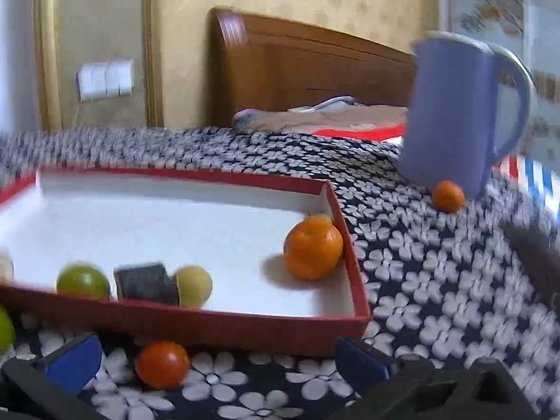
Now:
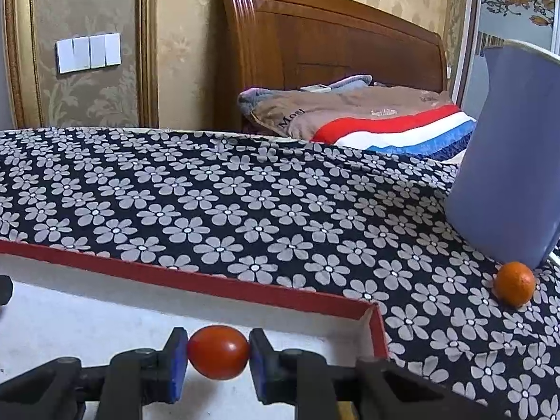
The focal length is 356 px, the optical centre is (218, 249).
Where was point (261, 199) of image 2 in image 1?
[255, 160]
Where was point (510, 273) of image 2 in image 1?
[442, 187]
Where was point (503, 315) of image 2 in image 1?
[438, 214]
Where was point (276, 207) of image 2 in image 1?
[266, 164]
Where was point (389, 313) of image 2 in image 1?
[345, 206]
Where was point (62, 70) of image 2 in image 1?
[82, 96]
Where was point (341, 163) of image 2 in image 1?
[315, 143]
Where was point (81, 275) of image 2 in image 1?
[141, 182]
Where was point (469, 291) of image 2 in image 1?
[410, 202]
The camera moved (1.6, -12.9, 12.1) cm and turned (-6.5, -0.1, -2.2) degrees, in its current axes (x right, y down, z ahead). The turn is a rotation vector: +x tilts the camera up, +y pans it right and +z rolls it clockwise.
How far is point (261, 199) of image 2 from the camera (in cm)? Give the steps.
Same point in image 1: (255, 160)
Lens distortion: small
Without the rotation = (255, 160) rotated by (6.5, 0.1, 2.2) degrees = (261, 117)
Disparity in y = 117 - 199 = -82 px
Pixels from centre = 117 - 249 = -132 px
Depth = (focal length · move down - pixels from centre · move ahead) / disparity = (356 · (-12.9) - (-132) · 12.1) / (-82) = (-4592.4 - (-1597.2)) / (-82) = -2995.2 / (-82) = 36.5 cm
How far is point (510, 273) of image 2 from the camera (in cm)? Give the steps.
Same point in image 1: (442, 187)
Lens distortion: too large to triangulate
Depth ≈ 24.0 cm
